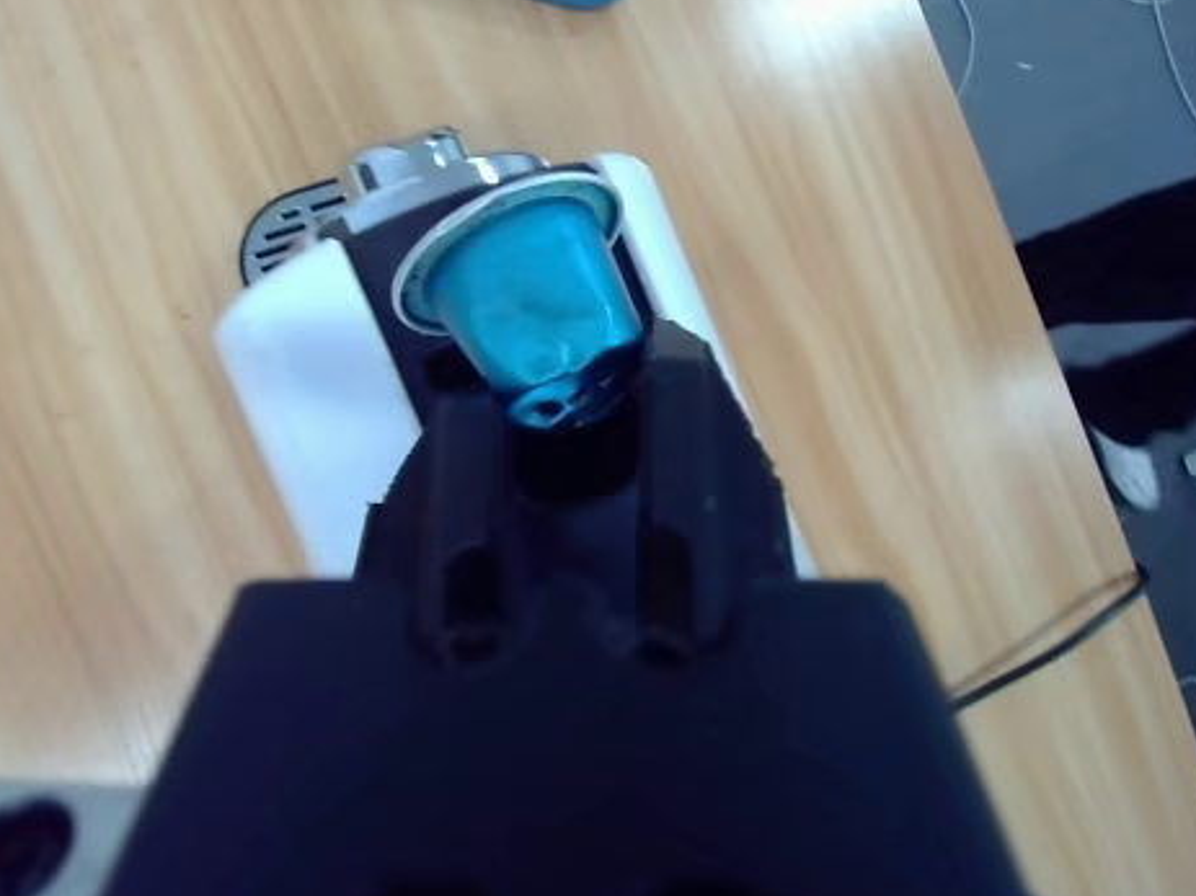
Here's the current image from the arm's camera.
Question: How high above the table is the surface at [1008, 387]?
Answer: 0.0 centimetres.

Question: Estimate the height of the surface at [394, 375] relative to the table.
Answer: 21.6 centimetres.

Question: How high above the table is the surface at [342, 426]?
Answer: 20.6 centimetres.

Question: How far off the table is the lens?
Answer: 34.6 centimetres.

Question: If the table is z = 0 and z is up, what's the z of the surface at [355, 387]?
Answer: 21.0 centimetres.

